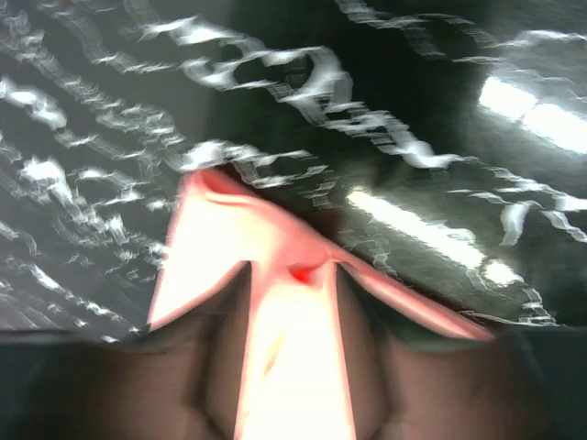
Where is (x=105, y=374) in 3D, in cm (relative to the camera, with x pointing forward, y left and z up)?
(3.7, 2.0, -1.6)

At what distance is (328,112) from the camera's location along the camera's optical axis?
16.4 cm

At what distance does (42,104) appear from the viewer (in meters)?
0.23

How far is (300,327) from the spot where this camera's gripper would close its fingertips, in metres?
0.09

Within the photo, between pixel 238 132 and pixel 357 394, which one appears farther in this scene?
pixel 238 132

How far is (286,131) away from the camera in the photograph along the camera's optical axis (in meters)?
0.18

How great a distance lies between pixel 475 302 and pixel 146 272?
0.734ft

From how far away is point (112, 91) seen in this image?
0.20 meters

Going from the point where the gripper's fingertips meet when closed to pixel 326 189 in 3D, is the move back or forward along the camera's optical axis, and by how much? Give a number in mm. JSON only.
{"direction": "forward", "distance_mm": 35}

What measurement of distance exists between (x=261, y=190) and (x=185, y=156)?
0.161ft

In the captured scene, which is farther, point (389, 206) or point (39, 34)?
point (39, 34)

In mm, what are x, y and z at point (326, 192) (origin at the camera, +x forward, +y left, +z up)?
(185, -15, 16)

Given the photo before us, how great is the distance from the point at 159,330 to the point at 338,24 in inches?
5.24

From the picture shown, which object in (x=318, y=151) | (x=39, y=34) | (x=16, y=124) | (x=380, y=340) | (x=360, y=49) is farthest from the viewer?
(x=16, y=124)

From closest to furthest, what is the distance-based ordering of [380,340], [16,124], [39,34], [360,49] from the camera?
[380,340], [360,49], [39,34], [16,124]

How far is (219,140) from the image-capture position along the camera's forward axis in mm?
192

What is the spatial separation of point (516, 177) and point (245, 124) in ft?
0.42

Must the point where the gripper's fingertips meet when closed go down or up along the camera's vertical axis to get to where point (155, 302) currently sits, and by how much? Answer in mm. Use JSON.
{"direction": "down", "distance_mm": 43}

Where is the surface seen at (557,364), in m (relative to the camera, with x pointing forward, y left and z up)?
(0.032, -0.024, -0.013)

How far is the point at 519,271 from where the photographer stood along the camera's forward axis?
0.556 feet

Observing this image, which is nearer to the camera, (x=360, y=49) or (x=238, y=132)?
(x=360, y=49)

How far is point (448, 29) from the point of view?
13.4 centimetres

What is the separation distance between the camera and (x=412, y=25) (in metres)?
0.14

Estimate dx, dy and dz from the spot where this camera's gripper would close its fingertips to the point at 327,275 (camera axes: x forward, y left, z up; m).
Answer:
(0.047, -0.019, -0.009)

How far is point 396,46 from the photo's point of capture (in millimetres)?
142

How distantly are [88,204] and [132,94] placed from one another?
102 mm

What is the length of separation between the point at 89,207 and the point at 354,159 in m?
0.20
